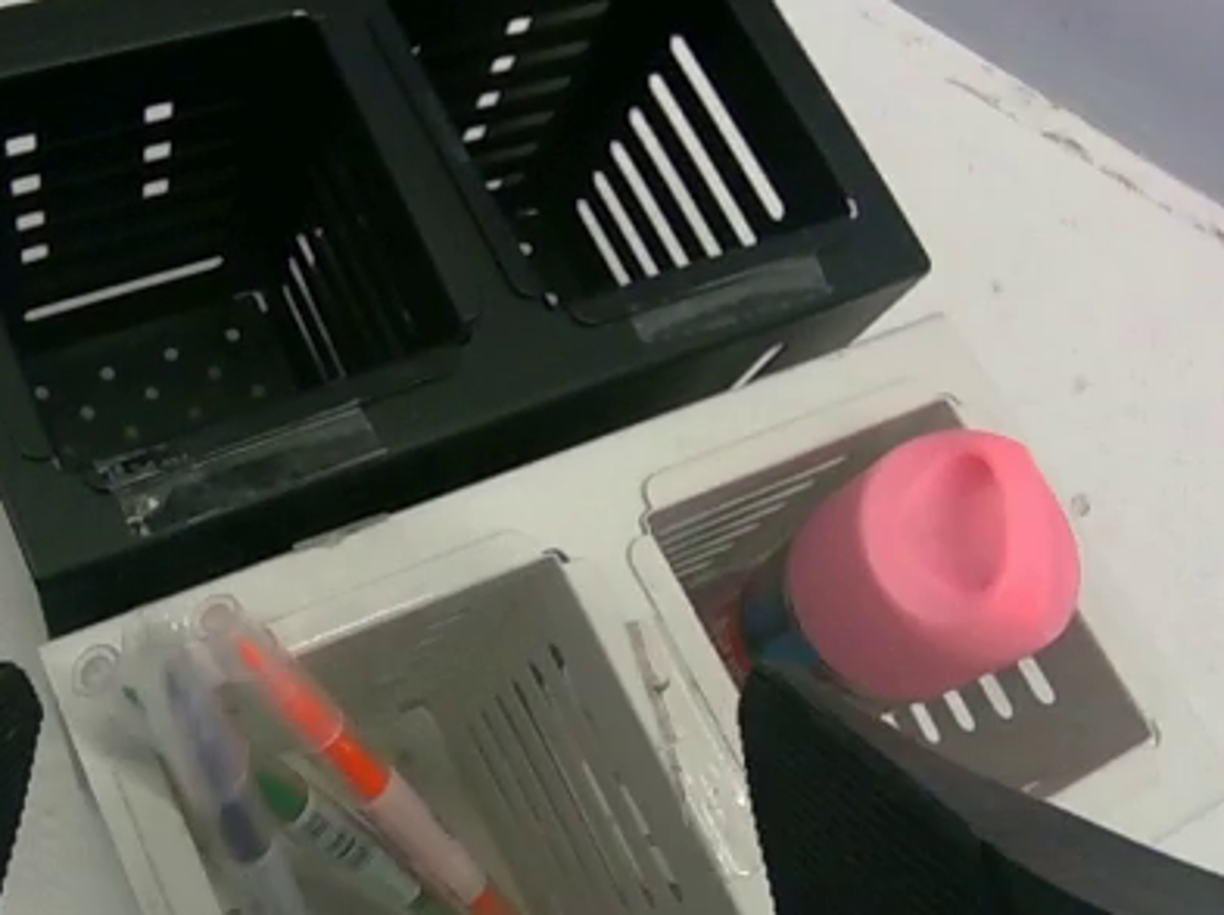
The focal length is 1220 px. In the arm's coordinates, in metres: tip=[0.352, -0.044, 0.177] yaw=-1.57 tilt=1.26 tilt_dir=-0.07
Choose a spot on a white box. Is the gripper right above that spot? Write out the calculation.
White box: pixel (577, 736)
Where the gripper would land: (316, 837)
Error right in the picture ≈ 0.048 m
Error up in the picture ≈ 0.022 m
Picture right, in the arm's axes = (cos(yaw), sin(yaw)) = (cos(-1.57), sin(-1.57)) = (0.001, -1.000)
Picture up, in the arm's axes = (-sin(yaw), cos(yaw)) = (1.000, 0.001)
Move = error right * picture right + error up * picture up = 0.048 * (0.001, -1.000) + 0.022 * (1.000, 0.001) = (0.022, -0.048) m
Goal = tip + move = (0.352, -0.044) + (0.022, -0.048) = (0.374, -0.092) m
Distance to move = sqrt(0.022^2 + (-0.048)^2) = 0.053 m
Lined up (within 0.02 m)? 0.053 >= 0.02, so no
